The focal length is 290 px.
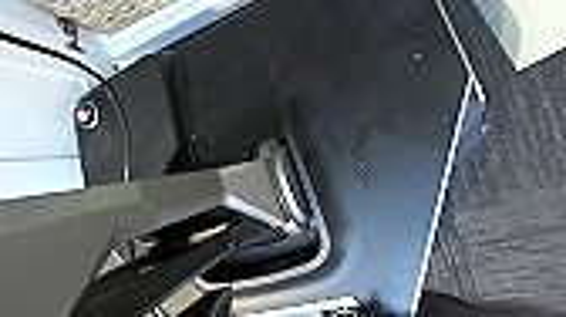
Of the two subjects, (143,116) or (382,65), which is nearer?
(382,65)

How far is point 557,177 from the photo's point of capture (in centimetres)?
56.7

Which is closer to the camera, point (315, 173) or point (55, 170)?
point (315, 173)

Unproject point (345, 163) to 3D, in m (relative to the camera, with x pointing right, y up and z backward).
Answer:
(0.096, -0.003, -0.398)

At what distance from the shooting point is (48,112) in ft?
2.00

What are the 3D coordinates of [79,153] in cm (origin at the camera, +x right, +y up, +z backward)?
(-38.8, 1.5, -58.0)

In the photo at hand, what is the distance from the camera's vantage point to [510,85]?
22.89 inches

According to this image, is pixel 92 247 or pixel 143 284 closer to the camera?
pixel 92 247

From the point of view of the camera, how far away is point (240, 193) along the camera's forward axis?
280 mm

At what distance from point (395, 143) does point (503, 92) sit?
385mm

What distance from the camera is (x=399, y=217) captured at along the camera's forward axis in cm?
37.1

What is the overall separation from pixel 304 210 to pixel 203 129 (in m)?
0.25

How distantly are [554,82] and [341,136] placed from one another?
0.49 m

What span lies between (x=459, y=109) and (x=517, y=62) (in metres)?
0.28

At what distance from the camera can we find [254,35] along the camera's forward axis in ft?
1.67

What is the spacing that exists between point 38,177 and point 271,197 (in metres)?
0.51

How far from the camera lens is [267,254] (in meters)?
0.47

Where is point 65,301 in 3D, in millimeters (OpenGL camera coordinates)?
(-87, -59, -122)

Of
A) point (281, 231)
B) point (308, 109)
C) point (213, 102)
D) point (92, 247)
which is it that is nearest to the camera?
point (92, 247)

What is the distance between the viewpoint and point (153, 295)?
0.17m

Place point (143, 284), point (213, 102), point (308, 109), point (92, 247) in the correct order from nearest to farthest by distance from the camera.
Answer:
point (92, 247) < point (143, 284) < point (308, 109) < point (213, 102)

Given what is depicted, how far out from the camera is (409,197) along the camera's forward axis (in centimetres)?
36.8

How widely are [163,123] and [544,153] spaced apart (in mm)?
727
